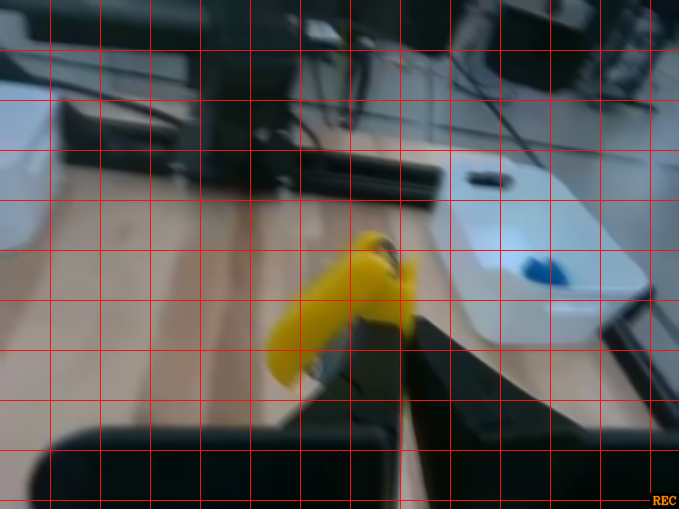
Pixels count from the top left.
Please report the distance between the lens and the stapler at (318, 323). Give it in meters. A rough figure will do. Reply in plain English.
About 0.10m.

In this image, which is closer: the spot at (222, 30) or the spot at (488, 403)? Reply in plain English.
Looks like the spot at (488, 403).

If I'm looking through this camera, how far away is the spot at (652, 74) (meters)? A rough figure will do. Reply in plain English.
Maybe 4.98m.

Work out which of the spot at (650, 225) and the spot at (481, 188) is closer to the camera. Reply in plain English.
It's the spot at (481, 188).

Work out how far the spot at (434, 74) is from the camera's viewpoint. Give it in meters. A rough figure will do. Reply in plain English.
The camera is 3.90m from the spot at (434, 74).

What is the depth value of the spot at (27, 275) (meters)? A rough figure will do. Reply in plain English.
The camera is 0.36m from the spot at (27, 275).

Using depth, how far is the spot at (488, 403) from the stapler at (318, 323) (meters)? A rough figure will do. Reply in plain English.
Around 0.04m.

